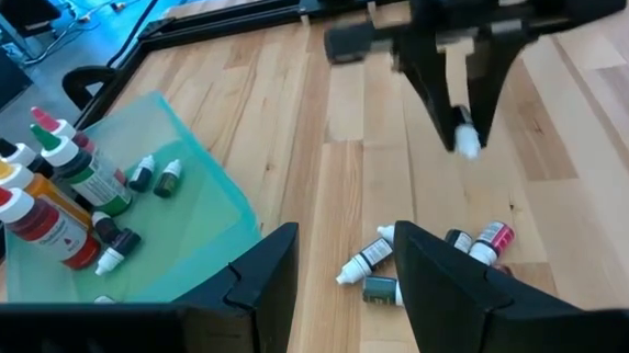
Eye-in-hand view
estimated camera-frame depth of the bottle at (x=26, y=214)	11.6 inches
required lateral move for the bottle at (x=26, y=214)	left
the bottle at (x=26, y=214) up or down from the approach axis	down
